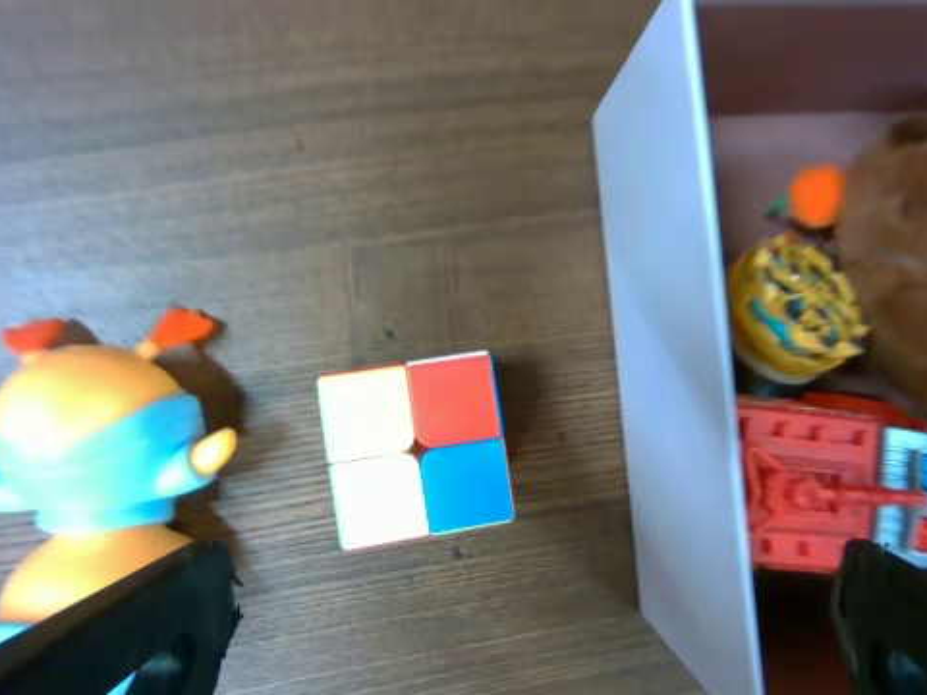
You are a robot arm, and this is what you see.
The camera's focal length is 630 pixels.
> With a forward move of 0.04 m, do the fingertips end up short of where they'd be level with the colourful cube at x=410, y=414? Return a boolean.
True
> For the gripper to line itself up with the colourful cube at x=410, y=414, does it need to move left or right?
Left.
